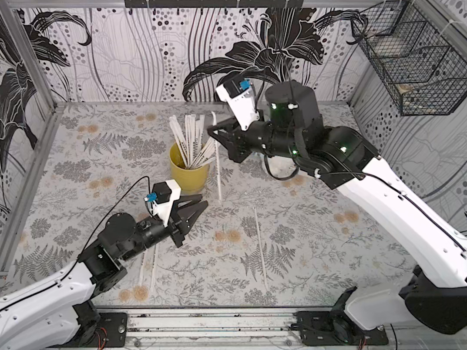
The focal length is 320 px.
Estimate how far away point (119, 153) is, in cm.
108.9
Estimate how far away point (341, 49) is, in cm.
110.5
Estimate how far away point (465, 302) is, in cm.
38.3
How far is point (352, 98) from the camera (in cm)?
124.8
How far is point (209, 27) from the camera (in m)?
1.042
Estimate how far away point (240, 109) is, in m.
0.555
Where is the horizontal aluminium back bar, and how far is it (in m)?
(206, 0), 0.951 m
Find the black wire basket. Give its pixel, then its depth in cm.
(421, 57), 91.1 cm
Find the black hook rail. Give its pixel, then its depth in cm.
(128, 3), 92.1 cm
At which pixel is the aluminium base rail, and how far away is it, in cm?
(144, 329), 76.5 cm
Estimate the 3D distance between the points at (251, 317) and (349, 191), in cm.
50.1
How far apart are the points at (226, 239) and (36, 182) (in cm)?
63.2
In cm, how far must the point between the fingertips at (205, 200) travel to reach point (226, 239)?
26.2
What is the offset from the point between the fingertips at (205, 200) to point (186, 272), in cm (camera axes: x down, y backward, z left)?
22.4, -14.5, 4.2
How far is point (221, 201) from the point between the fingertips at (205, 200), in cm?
28.6
